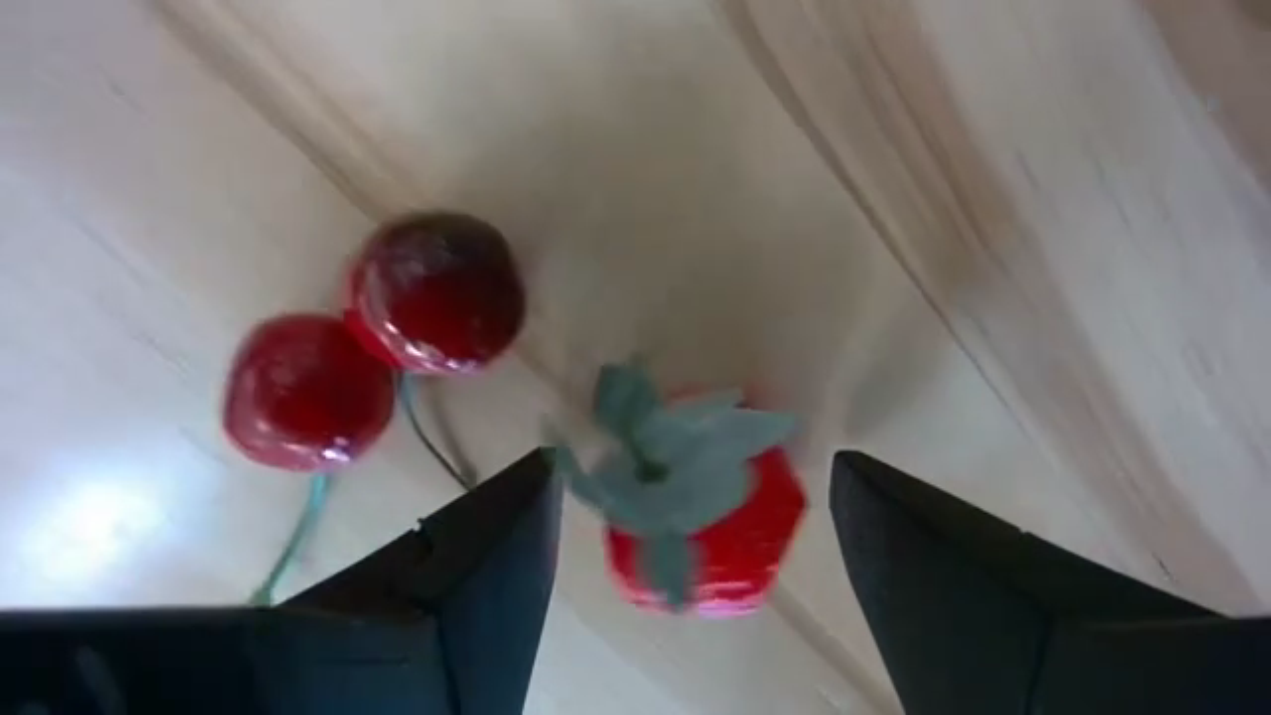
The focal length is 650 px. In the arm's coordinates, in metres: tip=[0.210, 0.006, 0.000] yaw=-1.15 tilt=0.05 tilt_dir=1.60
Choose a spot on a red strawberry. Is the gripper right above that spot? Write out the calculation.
Red strawberry: at (707, 505)
Going straight down, the gripper lands at: (700, 476)
Gap right in the picture ≈ 0.001 m
Gap up in the picture ≈ -0.002 m
Picture right, in the arm's axes = (cos(yaw), sin(yaw)) = (cos(-1.15), sin(-1.15)) = (0.408, -0.913)
Picture up, in the arm's axes = (-sin(yaw), cos(yaw)) = (0.913, 0.408)
Move = gap right * picture right + gap up * picture up = 0.001 * (0.408, -0.913) + (-0.002) * (0.913, 0.408) = (-0.001, -0.002) m
Goal = tip + move = (0.210, 0.006) + (-0.001, -0.002) = (0.209, 0.004) m
Length of the move = sqrt((-0.001)^2 + (-0.002)^2) = 0.002 m
Lined up (within 0.02 m)? 0.002 < 0.02, so yes
